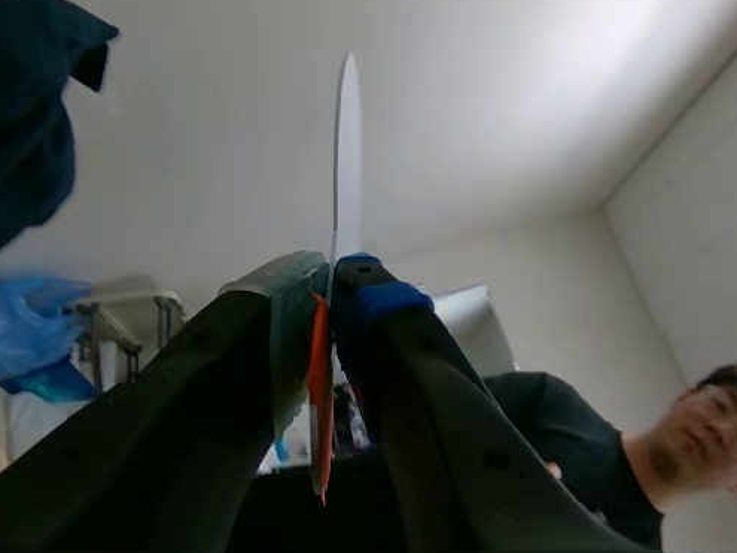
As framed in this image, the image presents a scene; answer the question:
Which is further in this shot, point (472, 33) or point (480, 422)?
point (472, 33)

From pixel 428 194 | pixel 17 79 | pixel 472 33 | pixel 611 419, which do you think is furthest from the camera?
pixel 611 419

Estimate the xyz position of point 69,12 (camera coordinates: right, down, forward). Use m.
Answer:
(-0.255, -0.224, 0.492)

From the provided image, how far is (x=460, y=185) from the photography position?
6.603 feet

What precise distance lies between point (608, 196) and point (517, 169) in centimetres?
68.6

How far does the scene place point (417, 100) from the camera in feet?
4.94

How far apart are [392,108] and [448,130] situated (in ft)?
0.77

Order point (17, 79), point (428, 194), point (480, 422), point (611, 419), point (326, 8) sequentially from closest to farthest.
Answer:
point (480, 422)
point (17, 79)
point (326, 8)
point (428, 194)
point (611, 419)

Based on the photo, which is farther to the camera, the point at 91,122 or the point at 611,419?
the point at 611,419

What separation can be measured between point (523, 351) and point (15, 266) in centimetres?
183.8

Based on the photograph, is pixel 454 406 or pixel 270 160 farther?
pixel 270 160

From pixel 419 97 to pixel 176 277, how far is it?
1085mm

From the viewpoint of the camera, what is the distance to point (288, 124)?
4.794 ft

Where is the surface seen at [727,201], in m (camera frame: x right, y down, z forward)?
(1.185, -0.246, 1.865)

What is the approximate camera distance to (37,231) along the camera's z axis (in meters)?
1.59

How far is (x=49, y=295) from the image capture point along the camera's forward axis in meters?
1.83

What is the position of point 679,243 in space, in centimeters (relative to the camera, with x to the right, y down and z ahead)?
(116.7, -12.3, 213.3)

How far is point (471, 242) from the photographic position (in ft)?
8.22

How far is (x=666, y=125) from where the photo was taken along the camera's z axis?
199.5 cm

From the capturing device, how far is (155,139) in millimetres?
1378

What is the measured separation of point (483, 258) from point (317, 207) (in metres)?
0.92

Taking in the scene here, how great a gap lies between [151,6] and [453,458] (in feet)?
3.89

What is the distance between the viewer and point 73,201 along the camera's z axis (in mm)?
1510
